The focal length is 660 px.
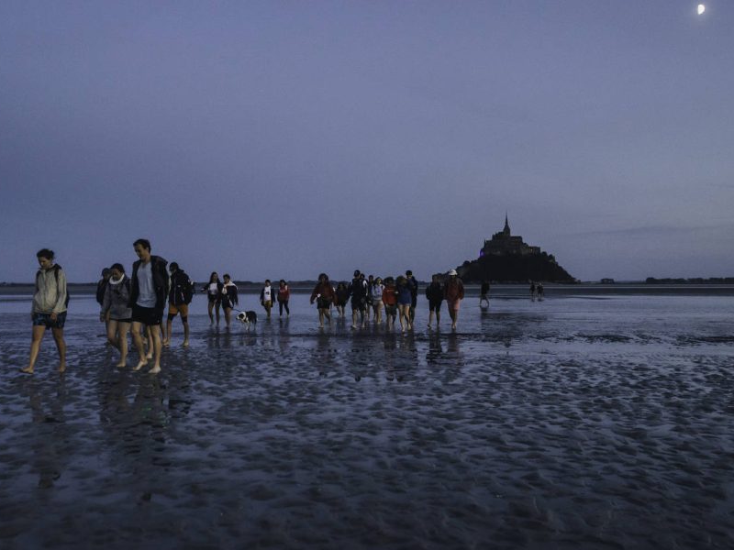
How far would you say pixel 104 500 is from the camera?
4901 mm

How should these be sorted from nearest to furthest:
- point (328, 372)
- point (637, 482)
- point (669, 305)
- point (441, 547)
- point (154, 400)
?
point (441, 547) → point (637, 482) → point (154, 400) → point (328, 372) → point (669, 305)

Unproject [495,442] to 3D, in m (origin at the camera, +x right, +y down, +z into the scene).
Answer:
(1.33, 1.74, 7.02)

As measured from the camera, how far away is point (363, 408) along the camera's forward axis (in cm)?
884

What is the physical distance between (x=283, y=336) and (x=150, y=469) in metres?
14.9

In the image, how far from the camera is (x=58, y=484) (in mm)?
5246

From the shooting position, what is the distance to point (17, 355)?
14782 mm

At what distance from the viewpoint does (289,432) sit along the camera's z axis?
7.35m

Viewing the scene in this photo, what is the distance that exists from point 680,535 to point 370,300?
23.1 metres

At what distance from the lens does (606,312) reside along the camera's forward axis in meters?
37.7

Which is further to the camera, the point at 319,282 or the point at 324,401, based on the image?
the point at 319,282

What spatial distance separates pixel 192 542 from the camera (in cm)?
419

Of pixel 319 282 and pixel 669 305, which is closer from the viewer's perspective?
pixel 319 282

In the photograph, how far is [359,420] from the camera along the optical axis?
26.4ft

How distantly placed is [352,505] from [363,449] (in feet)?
5.51

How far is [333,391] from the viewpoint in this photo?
1015 cm

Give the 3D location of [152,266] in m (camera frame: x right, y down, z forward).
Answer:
(-3.96, -0.16, 12.02)

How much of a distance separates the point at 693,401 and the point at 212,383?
7.17 meters

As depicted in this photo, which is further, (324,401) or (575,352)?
(575,352)

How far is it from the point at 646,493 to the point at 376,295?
21511 mm

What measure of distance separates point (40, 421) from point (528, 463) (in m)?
5.56

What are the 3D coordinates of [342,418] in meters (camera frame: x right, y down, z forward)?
(-0.30, 1.76, 8.16)

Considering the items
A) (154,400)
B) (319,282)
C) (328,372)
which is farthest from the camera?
(319,282)
